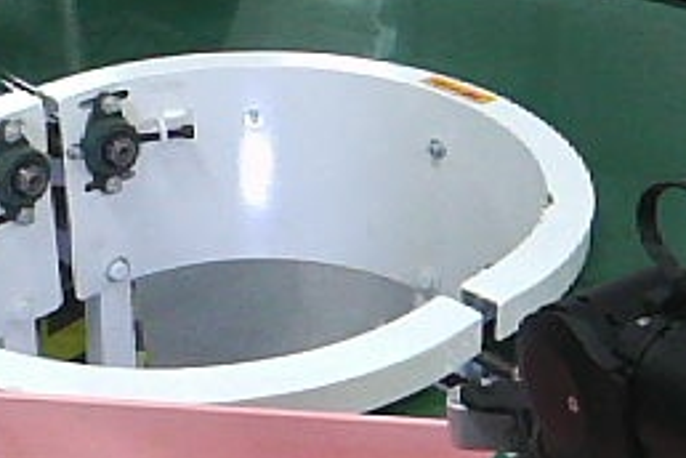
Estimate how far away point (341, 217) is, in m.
1.40
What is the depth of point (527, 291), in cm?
94.4
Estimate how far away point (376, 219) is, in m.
1.38
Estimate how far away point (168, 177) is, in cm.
138.1
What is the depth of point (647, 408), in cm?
39.7
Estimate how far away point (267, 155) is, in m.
1.39
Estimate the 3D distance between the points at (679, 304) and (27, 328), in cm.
99.1
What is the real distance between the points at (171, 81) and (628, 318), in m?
0.96
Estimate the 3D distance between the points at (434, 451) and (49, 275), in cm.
70.7
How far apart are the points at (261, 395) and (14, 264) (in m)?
0.52
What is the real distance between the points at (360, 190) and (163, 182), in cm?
20.8
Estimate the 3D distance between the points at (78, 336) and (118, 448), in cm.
126.0
